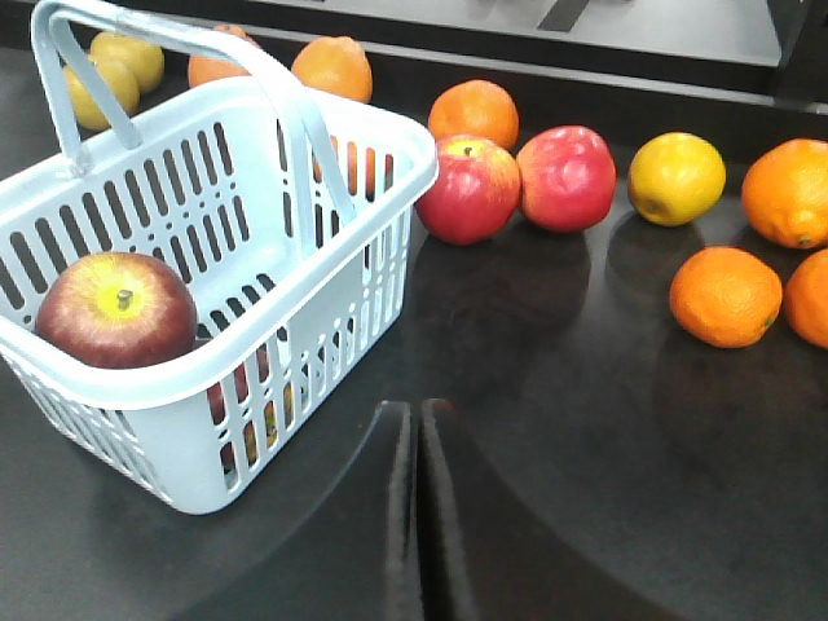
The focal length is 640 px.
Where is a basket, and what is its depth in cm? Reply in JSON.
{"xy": [223, 181], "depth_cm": 48.2}
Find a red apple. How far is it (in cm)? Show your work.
Location: (567, 164)
Edge pixels: (562, 126), (573, 230)
Apparent size = sqrt((573 - 562)^2 + (230 - 126)^2) = 105 px
True size: about 8.8 cm
Depth = focal length * true size / apparent size = 640 * 8.8 / 105 = 53.6 cm
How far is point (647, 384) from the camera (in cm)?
46.1
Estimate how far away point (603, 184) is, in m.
0.52
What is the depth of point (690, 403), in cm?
44.9
